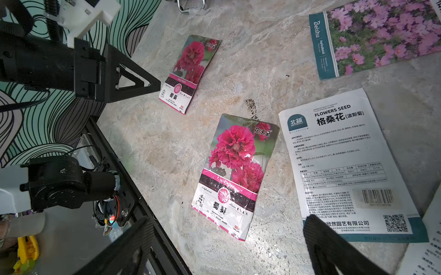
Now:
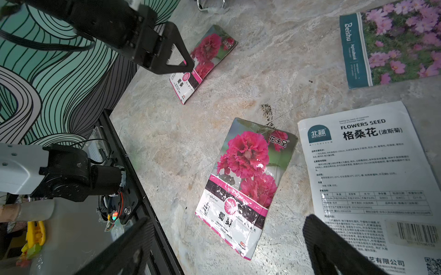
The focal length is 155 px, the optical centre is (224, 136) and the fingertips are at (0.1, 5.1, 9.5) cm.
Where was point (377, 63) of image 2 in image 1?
[341, 56]
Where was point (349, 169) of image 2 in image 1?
[323, 150]
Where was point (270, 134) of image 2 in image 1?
[255, 126]
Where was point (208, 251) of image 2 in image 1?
[206, 239]
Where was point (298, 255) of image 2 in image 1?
[285, 230]
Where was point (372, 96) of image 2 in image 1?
[339, 85]
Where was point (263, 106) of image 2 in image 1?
[247, 101]
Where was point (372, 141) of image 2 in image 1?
[340, 124]
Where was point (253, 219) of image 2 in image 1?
[244, 204]
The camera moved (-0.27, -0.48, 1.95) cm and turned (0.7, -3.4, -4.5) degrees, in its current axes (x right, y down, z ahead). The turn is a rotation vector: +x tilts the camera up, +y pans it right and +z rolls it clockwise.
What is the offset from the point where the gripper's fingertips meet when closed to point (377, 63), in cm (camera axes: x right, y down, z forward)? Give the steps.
Match in image 1: (341, 56)
Lens distortion: small
With the camera's turn undone = (341, 56) rotated by (-0.7, 3.4, 4.5) degrees = (362, 65)
Shift in x = 362 − 377 = -15 px
Pixels from centre = 362 − 224 = 138 px
Depth = (focal length × move right − pixels from centre × move ahead) / shift = (155 × (-0.27) − 138 × 1.95) / (-15) = (-41.85 − 269.1) / (-15) = -310.95 / (-15) = 20.7 cm
Right of the camera ≈ 20.5 cm
Down from the camera ≈ -9.1 cm
From the fingertips = (right, down, depth) − fingertips = (20.5, -9.1, 20.7) − (0.1, 5.1, 9.5) = (20.4, -14.2, 11.2) cm
Between the fingers? no
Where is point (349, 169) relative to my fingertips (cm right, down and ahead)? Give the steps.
Match in image 1: (323, 150)
Lens distortion: small
With the camera's turn undone = (323, 150) rotated by (-0.7, 3.4, 4.5) degrees = (335, 161)
Shift in x = 335 − 349 = -14 px
Pixels from centre = 335 − 224 = 111 px
Depth = (focal length × move right − pixels from centre × move ahead) / shift = (155 × (-0.27) − 111 × 1.95) / (-14) = (-41.85 − 216.45) / (-14) = -258.3 / (-14) = 18.4 cm
Right of the camera ≈ 14.8 cm
Down from the camera ≈ 3.7 cm
From the fingertips = (right, down, depth) − fingertips = (14.8, 3.7, 18.4) − (0.1, 5.1, 9.5) = (14.7, -1.4, 8.9) cm
Between the fingers? no
